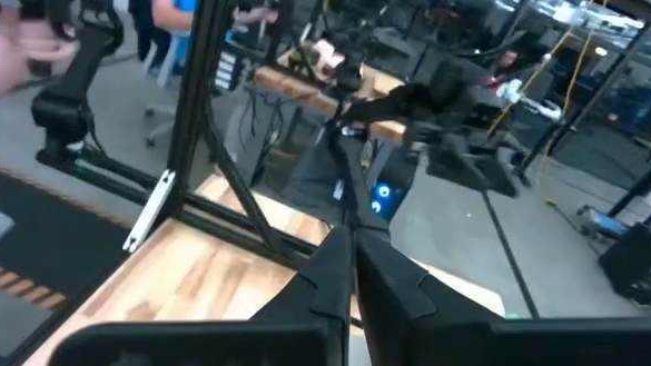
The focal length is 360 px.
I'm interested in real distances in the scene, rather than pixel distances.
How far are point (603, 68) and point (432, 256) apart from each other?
348.4cm

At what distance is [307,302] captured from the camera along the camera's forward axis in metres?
0.064

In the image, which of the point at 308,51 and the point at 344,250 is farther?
the point at 308,51

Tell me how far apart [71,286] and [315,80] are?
1424 millimetres

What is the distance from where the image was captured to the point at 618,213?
3.934 meters

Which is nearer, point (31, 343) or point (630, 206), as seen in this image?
point (31, 343)

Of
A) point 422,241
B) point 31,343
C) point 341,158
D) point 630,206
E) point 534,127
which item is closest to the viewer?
point 31,343

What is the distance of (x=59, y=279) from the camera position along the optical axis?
1.885 ft

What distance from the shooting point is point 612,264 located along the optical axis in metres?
3.125

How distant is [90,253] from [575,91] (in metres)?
5.133

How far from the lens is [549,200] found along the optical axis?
13.665ft

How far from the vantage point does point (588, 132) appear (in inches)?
169.71

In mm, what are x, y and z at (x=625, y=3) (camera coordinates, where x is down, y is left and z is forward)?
(-1940, -3259, 3875)

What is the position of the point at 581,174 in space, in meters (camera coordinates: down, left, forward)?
(-0.110, -3.169, 4.448)

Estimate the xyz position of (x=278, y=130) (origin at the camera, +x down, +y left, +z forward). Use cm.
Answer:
(-27.0, 24.1, 187.4)

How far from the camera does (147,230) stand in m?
0.642

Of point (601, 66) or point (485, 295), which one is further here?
point (601, 66)

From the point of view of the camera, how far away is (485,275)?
8.190 feet

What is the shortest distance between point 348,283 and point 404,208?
2.873m

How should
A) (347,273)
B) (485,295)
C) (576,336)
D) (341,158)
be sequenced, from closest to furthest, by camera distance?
1. (576,336)
2. (347,273)
3. (341,158)
4. (485,295)

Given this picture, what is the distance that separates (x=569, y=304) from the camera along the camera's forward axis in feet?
8.421

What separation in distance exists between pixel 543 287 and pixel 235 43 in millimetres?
2633

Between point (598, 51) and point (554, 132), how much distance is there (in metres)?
0.987
